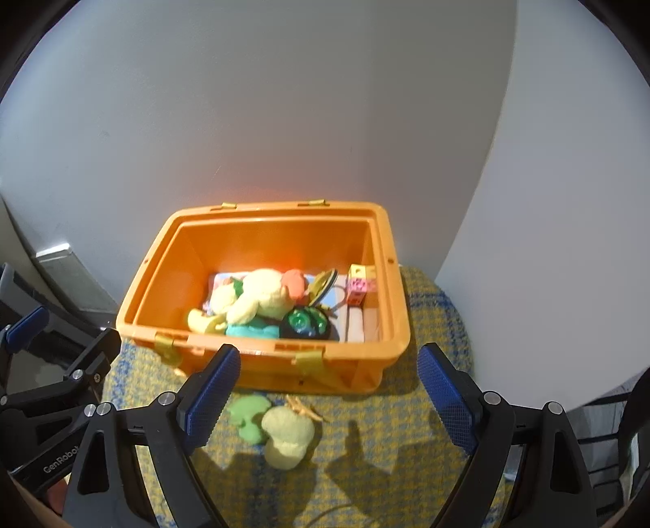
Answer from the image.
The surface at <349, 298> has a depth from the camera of 36.0 centimeters.
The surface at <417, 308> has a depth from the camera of 40.0 centimeters.
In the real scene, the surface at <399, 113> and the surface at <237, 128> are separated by 22.1 centimeters, point to point.
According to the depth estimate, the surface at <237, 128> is 28.2 centimeters from the camera.
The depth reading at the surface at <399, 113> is 27.1 centimeters.
